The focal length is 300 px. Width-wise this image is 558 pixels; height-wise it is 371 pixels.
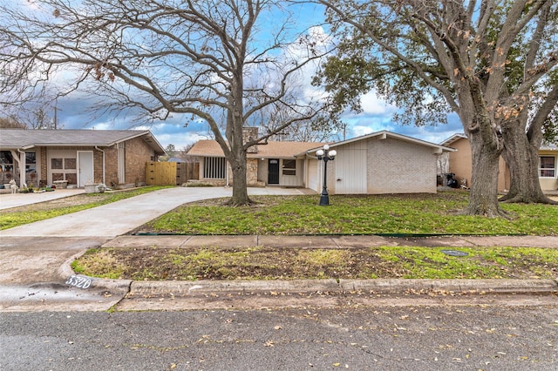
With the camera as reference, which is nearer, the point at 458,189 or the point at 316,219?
the point at 316,219

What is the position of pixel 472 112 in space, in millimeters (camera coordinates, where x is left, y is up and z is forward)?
(-6295, 2373, 9852)

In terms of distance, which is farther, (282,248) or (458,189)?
(458,189)

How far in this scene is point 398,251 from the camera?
5.89m

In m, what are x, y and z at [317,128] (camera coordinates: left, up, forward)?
(-2.02, 2.97, 15.73)

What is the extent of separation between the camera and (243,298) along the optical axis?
4.08 metres

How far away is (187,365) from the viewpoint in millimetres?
2594

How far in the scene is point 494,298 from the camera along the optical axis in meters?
4.14

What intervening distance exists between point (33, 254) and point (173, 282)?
3.46 m

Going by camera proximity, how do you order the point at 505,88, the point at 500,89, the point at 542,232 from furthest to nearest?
the point at 505,88 → the point at 500,89 → the point at 542,232

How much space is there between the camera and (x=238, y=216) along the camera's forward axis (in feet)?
31.2

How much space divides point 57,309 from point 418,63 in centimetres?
1590

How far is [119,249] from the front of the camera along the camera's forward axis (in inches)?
237

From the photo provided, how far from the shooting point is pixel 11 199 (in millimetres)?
14172

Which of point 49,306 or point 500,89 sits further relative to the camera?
point 500,89

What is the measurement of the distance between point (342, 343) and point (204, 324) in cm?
149

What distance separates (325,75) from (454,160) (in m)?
15.8

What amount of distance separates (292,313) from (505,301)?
287 centimetres

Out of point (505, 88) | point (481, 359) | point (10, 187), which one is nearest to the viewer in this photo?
point (481, 359)

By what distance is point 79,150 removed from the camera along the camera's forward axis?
63.9 feet

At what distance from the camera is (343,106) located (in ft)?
50.1

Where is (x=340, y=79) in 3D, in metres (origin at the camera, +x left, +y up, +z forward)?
(-2.88, 4.96, 14.16)

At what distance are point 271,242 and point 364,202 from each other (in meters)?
7.79
